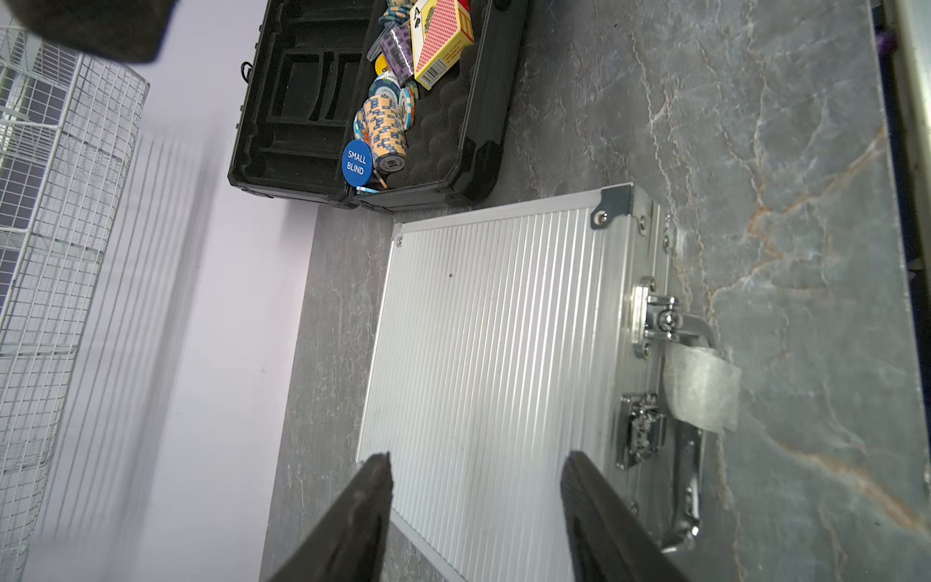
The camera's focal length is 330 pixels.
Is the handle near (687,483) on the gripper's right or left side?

right

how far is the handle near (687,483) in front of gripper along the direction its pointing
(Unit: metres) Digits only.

0.042

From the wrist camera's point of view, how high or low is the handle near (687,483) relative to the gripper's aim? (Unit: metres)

down by 0.069

